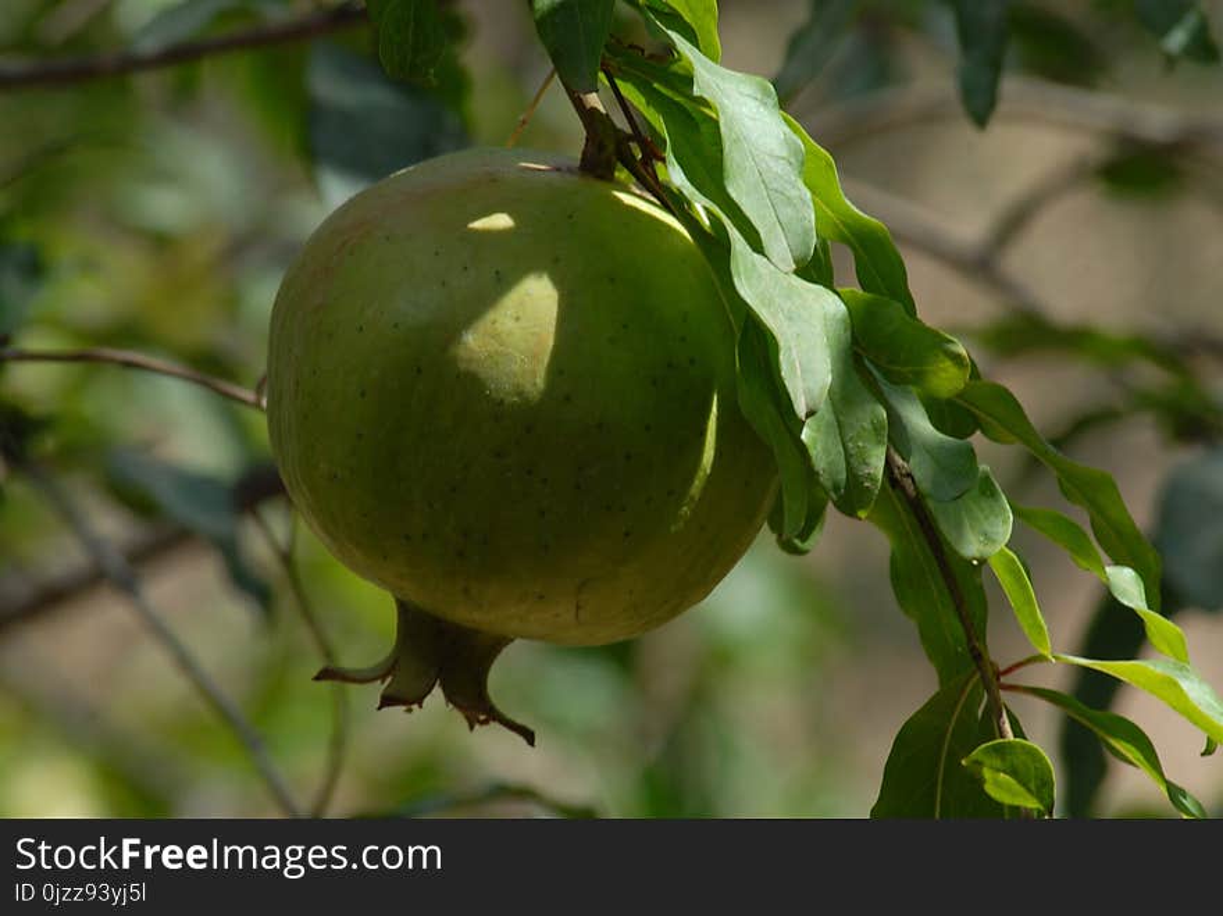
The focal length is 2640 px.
width (the green pomegranate): 0.081 m.
Euclidean the fruit calyx near <437, 667>–the green pomegranate near <513, 413>: 0.064 m.
the fruit calyx len: 0.038 m.
the green pomegranate observed depth: 0.410 m.
